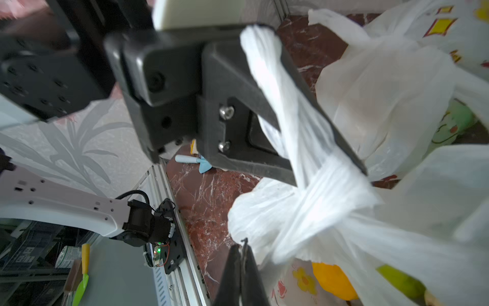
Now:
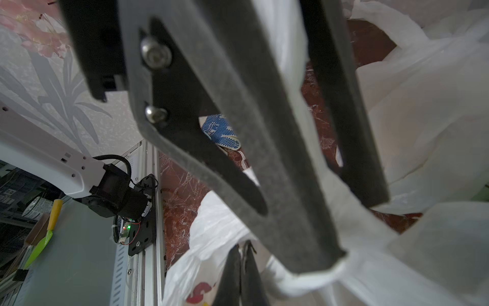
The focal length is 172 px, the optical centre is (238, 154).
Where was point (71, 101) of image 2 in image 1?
[79, 152]
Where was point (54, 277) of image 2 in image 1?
out of view
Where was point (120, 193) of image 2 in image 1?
[147, 222]
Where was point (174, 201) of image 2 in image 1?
[194, 217]
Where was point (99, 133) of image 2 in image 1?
[109, 173]
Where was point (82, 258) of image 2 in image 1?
[124, 289]
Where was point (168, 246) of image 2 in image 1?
[199, 257]
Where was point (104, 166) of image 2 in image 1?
[128, 203]
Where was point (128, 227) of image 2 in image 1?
[158, 250]
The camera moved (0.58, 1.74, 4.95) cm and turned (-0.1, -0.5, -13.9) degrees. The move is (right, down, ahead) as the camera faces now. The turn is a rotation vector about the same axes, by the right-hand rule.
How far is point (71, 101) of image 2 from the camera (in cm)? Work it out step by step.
In image 1: (79, 152)
Lens distortion: small
Without the rotation = (79, 152) rotated by (0.1, 0.5, 13.9) degrees = (87, 114)
Shift in x = 87 - 71 = 16 px
Pixels from centre = 87 - 238 = -151 px
Depth = (focal length * move right - pixels from centre * move ahead) / shift = (172 * 0.58 - (-151) * 4.95) / 16 = (99.76 - (-747.45)) / 16 = 847.21 / 16 = 53.0 cm
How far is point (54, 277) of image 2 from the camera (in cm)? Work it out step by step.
In image 1: out of view, so can't triangulate
Estimated depth ≈ 46.9 cm
